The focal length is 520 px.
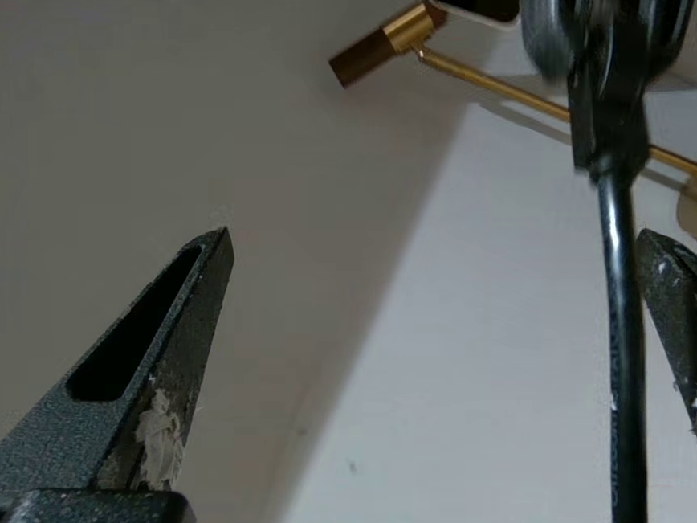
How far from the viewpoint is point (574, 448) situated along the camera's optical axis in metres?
0.440

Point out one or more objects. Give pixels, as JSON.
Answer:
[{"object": "cable", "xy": [621, 350]}]

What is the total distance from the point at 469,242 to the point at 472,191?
6.5 cm

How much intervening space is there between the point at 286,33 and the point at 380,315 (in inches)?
14.85

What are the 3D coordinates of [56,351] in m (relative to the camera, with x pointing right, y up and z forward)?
(-0.237, -0.073, 0.443)

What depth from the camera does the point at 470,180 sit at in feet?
1.876

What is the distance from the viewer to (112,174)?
52.7 cm

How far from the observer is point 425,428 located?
1.437 feet

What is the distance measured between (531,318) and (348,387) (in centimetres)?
19.2

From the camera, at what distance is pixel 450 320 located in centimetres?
49.0

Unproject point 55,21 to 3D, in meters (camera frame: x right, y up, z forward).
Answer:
(-0.328, 0.270, 0.615)

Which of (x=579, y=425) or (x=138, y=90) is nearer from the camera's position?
(x=579, y=425)

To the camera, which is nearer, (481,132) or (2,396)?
(2,396)

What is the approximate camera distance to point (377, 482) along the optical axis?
41.4 cm

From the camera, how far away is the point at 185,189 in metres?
0.527

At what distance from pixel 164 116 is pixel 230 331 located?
0.251m

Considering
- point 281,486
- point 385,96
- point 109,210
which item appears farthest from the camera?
point 385,96

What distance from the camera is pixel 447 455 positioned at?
42.9 centimetres
